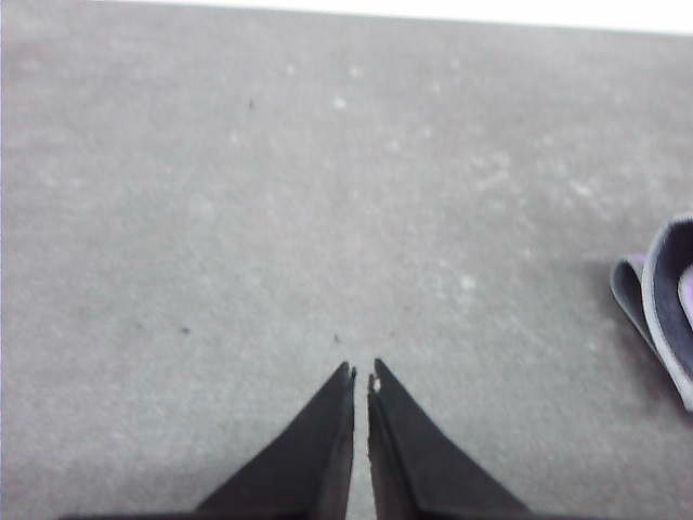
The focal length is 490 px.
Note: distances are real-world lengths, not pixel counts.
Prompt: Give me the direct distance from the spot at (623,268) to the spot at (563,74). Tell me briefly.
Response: Close to 0.350 m.

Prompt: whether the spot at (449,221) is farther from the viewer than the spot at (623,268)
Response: Yes

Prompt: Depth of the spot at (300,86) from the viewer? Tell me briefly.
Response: It's 0.473 m away.

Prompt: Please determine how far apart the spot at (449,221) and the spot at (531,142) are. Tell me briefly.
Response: The distance is about 0.146 m.

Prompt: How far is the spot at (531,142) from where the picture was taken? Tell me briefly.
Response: It's 0.419 m away.

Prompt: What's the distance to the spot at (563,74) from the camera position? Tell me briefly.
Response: Depth: 0.546 m.

